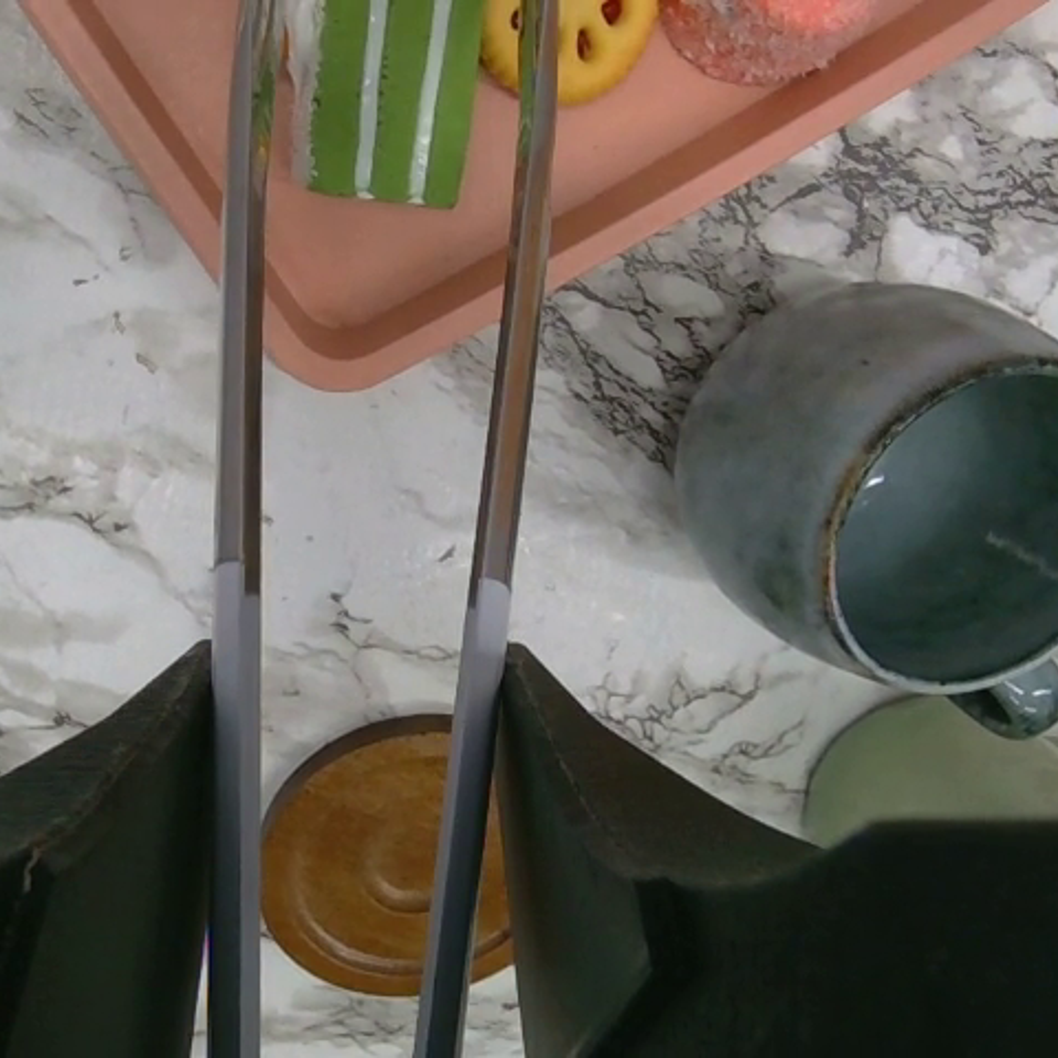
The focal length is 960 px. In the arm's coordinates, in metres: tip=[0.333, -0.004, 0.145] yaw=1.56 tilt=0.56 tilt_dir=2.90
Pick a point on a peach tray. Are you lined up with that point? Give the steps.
Peach tray: at (382, 285)
Where the gripper would land: (313, 458)
Offset right in the picture ≈ 0.018 m
Offset up in the picture ≈ 0.049 m
Picture right, in the arm's axes = (cos(yaw), sin(yaw)) = (cos(1.56), sin(1.56)) = (0.011, 1.000)
Picture up, in the arm's axes = (-sin(yaw), cos(yaw)) = (-1.000, 0.011)
Move = offset right × picture right + offset up × picture up = 0.018 × (0.011, 1.000) + 0.049 × (-1.000, 0.011) = (-0.049, 0.019) m
Goal = tip + move = (0.333, -0.004) + (-0.049, 0.019) = (0.284, 0.015) m
Distance to move = √((-0.049)² + 0.019²) = 0.053 m
Lined up (within 0.02 m)? 0.053 ≥ 0.02, so no
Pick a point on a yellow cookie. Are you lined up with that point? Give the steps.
Yellow cookie: at (602, 54)
Where the gripper would land: (313, 458)
Offset right in the picture ≈ 0.067 m
Offset up in the picture ≈ 0.101 m
Picture right, in the arm's axes = (cos(yaw), sin(yaw)) = (cos(1.56), sin(1.56)) = (0.011, 1.000)
Picture up, in the arm's axes = (-sin(yaw), cos(yaw)) = (-1.000, 0.011)
Move = offset right × picture right + offset up × picture up = 0.067 × (0.011, 1.000) + 0.101 × (-1.000, 0.011) = (-0.100, 0.068) m
Goal = tip + move = (0.333, -0.004) + (-0.100, 0.068) = (0.233, 0.064) m
Distance to move = √((-0.100)² + 0.068²) = 0.121 m
Lined up (within 0.02 m)? 0.121 ≥ 0.02, so no
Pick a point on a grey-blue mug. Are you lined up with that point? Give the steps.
Grey-blue mug: at (915, 468)
Where the gripper would land: (313, 458)
Offset right in the picture ≈ 0.174 m
Offset up in the picture ≈ -0.004 m
Picture right, in the arm's axes = (cos(yaw), sin(yaw)) = (cos(1.56), sin(1.56)) = (0.011, 1.000)
Picture up, in the arm's axes = (-sin(yaw), cos(yaw)) = (-1.000, 0.011)
Move = offset right × picture right + offset up × picture up = 0.174 × (0.011, 1.000) + (-0.004) × (-1.000, 0.011) = (0.006, 0.174) m
Goal = tip + move = (0.333, -0.004) + (0.006, 0.174) = (0.339, 0.170) m
Distance to move = √(0.006² + 0.174²) = 0.174 m
Lined up (within 0.02 m)? 0.174 ≥ 0.02, so no
